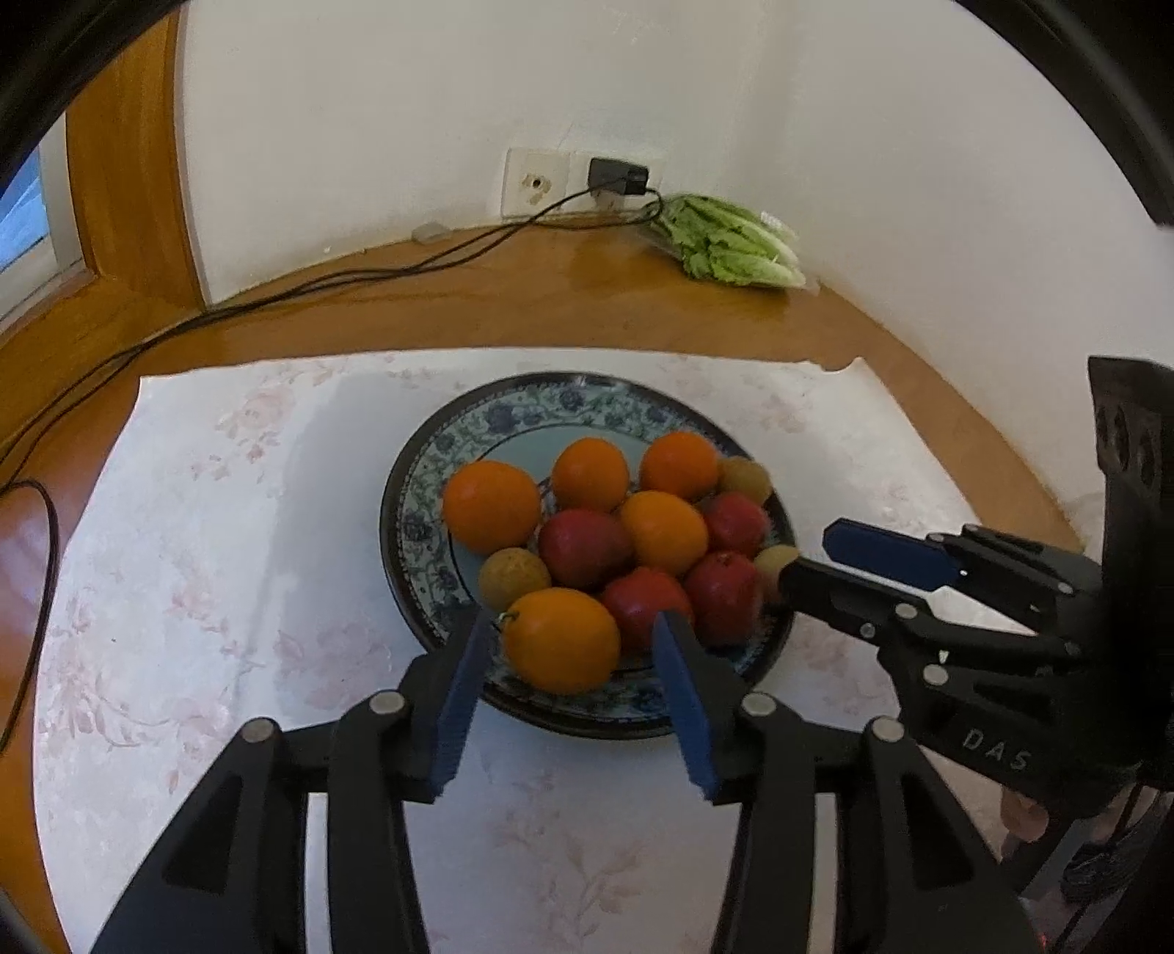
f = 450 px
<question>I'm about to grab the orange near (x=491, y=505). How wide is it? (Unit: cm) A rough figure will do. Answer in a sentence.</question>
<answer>To grasp the orange near (x=491, y=505), the gripper must open about 3 centimeters.</answer>
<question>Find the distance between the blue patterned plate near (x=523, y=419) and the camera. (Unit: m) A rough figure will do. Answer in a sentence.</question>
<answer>The blue patterned plate near (x=523, y=419) sits 0.22 meters from the camera.</answer>
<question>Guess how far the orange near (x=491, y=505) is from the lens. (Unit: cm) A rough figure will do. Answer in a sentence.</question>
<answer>The distance between the lens and the orange near (x=491, y=505) is 15 centimeters.</answer>
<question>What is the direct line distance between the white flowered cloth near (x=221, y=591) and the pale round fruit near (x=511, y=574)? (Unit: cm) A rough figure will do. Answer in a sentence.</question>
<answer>As the crow flies, the white flowered cloth near (x=221, y=591) to the pale round fruit near (x=511, y=574) is 12 centimeters.</answer>
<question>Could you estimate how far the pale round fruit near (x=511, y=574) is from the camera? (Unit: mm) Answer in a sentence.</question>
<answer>From the viewpoint of this photo, the pale round fruit near (x=511, y=574) is 146 millimeters away.</answer>
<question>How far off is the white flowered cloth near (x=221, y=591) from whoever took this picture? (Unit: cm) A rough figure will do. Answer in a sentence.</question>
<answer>From where the picture was taken, the white flowered cloth near (x=221, y=591) is about 14 centimeters away.</answer>
